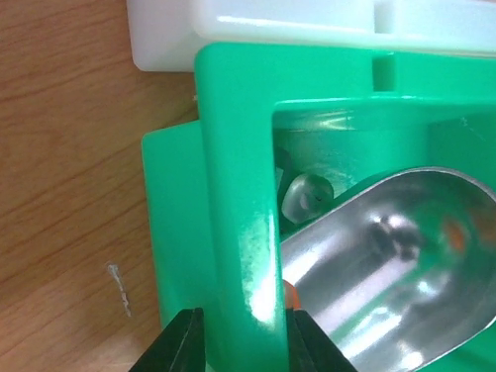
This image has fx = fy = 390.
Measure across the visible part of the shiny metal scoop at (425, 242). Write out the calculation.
Physical size: about 5.1 cm
Opposite edges: (385, 179), (482, 330)
Size in pixels = sqrt((482 - 385)^2 + (330 - 179)^2) = 179 px
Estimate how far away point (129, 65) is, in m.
0.124
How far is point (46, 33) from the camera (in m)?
0.112
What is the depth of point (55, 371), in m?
0.121
